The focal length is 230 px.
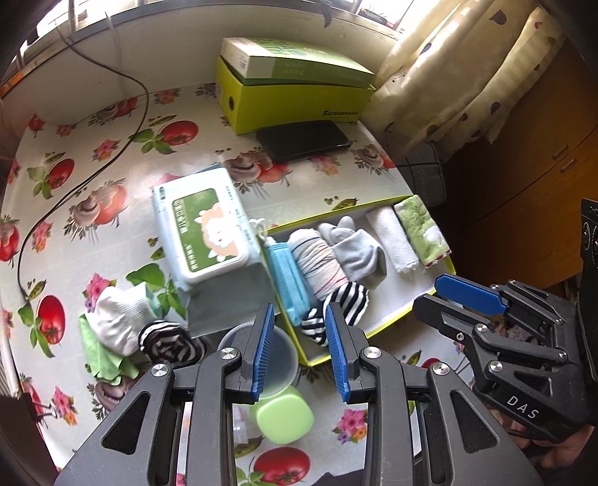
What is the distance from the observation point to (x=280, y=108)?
325mm

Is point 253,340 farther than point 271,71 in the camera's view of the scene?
No

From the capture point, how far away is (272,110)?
1.051 ft

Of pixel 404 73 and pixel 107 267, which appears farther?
pixel 404 73

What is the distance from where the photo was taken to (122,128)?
0.29m

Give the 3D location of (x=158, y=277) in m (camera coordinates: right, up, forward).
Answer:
(-0.162, -0.031, 0.231)

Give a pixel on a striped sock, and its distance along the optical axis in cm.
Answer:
(170, 342), 18.6 cm

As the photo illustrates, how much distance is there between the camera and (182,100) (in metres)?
0.34

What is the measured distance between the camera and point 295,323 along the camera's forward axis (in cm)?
22.1

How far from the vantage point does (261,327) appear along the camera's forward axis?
0.10 meters

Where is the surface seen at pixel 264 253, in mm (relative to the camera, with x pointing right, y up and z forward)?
(-35, -3, 238)

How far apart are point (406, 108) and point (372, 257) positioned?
389 mm

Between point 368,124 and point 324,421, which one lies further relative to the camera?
point 368,124

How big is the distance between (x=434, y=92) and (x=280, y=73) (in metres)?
0.36

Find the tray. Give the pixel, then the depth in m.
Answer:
(381, 325), 0.267 m

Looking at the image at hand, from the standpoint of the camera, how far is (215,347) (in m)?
0.22

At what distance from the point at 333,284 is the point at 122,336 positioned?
229 mm

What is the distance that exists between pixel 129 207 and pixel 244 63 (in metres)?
0.25

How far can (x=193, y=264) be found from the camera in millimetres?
185
